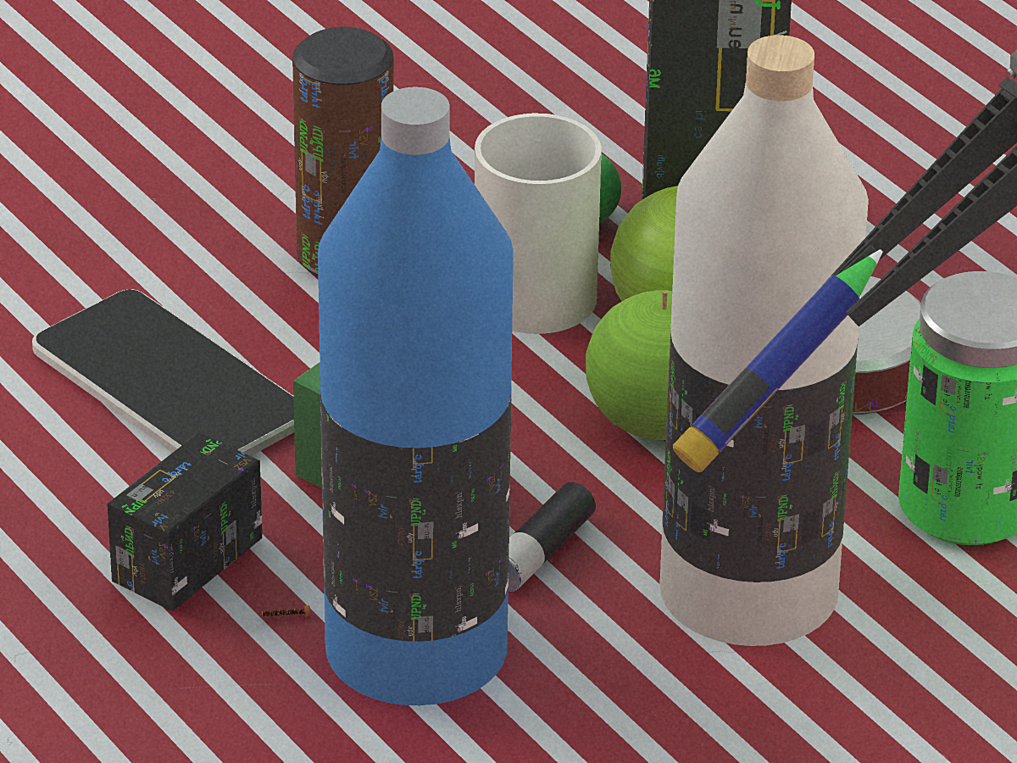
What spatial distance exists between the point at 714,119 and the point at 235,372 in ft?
0.938

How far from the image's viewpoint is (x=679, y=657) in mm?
2032

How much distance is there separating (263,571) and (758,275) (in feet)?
1.060

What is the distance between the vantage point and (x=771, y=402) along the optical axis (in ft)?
6.399

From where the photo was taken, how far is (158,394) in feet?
7.154

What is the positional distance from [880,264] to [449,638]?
0.431 metres

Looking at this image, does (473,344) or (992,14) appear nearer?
(473,344)

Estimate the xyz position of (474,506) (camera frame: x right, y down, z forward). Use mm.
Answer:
(-16, 58, 1941)

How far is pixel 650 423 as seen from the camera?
213.5 centimetres

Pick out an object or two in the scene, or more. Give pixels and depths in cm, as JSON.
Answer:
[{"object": "phone", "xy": [166, 375], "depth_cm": 219.4}, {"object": "can", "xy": [335, 124], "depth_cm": 221.0}]

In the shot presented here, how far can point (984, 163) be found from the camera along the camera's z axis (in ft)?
6.002

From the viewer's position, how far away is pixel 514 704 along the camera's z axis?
200.4 cm

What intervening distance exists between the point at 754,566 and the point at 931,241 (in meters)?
0.280

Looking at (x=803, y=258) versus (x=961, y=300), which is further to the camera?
(x=961, y=300)

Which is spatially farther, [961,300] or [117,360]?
[117,360]

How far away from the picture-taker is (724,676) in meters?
2.021

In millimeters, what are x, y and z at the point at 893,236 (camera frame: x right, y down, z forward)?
(167, -63, 1831)

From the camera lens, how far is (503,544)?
1.980 meters
